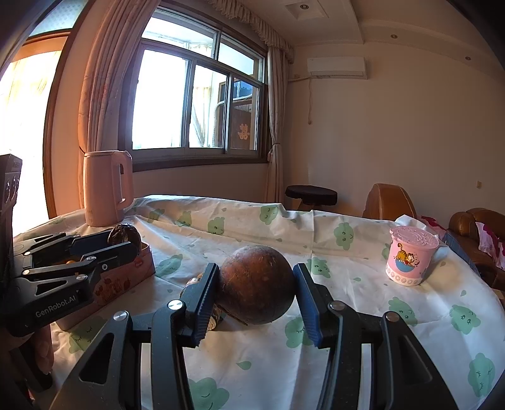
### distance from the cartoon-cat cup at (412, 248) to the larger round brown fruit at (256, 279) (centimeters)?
about 28.6 cm

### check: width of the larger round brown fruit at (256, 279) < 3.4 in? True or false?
true

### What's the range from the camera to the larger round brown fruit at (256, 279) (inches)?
about 3.7 in

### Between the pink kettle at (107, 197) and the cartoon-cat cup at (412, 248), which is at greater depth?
the pink kettle

